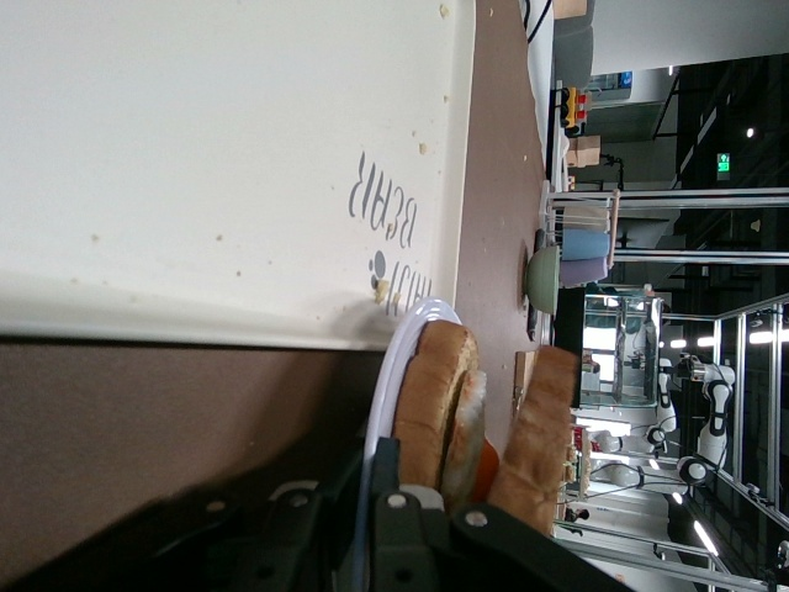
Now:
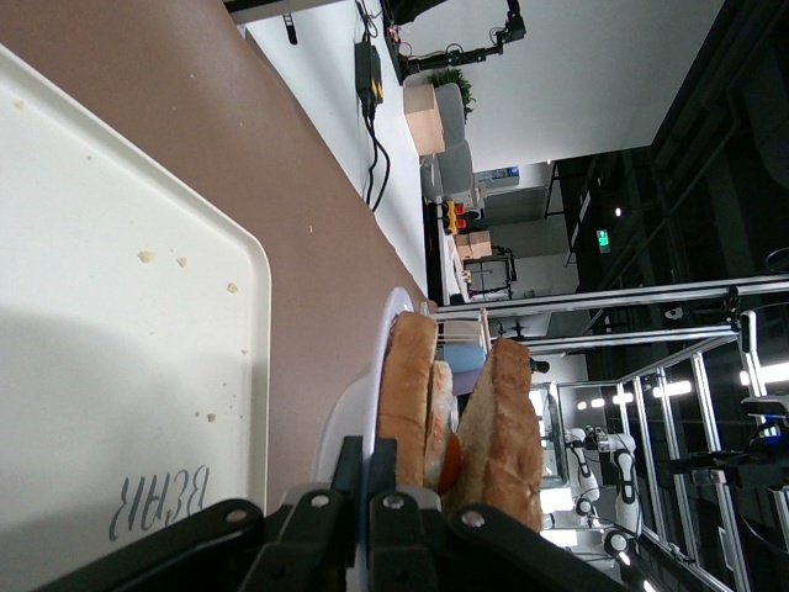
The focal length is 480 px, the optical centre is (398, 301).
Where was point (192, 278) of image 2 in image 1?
out of view
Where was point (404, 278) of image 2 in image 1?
[536, 140]
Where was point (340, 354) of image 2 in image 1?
[497, 179]
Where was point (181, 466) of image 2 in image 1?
[400, 182]
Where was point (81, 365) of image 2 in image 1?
out of view
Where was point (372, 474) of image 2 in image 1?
on the gripper
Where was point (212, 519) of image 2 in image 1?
on the gripper
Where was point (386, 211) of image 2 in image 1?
[532, 58]
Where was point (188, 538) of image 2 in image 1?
on the gripper
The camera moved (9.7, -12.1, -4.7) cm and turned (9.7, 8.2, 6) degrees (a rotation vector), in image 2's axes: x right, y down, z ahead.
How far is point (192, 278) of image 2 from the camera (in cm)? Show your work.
In image 1: out of view, so can't triangulate
Estimated depth ≈ 32.9 cm
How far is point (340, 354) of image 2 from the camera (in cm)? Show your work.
In image 1: (497, 179)
Lens distortion: small
With the camera's turn undone = (497, 179) rotated by (-9.7, -8.2, -6) degrees = (417, 258)
Disparity in y = 258 − 354 = -96 px
Pixels from centre = 258 − 301 = -43 px
Depth = (focal length × move down − pixels from centre × move ahead) / disparity = (480 × (-12.1) − (-43) × (-4.7)) / (-96) = (-5808 − 202.1) / (-96) = -6010.1 / (-96) = 62.6 cm
